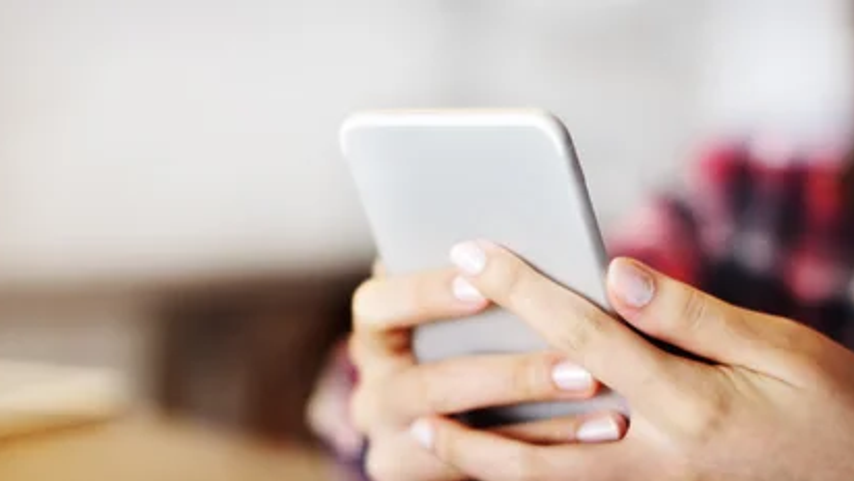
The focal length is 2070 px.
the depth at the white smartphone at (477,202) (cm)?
60.0
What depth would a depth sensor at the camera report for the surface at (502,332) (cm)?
65.2
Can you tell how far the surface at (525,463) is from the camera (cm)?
64.3
